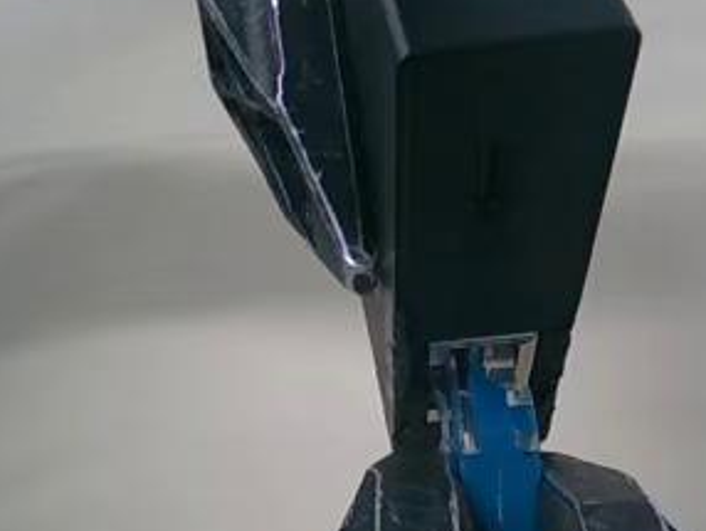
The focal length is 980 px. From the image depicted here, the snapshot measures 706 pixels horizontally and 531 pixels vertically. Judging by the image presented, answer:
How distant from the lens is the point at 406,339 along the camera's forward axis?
0.096m

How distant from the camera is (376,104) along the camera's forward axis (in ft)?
0.287

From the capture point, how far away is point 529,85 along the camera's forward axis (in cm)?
7.9

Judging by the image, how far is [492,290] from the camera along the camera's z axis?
0.302 feet

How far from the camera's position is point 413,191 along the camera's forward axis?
8.3 centimetres

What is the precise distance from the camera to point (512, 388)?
99mm

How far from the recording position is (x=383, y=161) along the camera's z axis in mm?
87

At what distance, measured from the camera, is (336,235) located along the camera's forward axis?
9.5cm

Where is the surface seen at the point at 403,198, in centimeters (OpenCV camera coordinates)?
(0.4, -0.6, 8.4)

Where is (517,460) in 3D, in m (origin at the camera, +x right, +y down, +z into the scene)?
(0.015, 0.017, 0.085)

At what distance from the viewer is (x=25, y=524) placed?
0.831 ft

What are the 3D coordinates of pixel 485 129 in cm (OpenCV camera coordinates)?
(1.1, -1.1, 8.0)
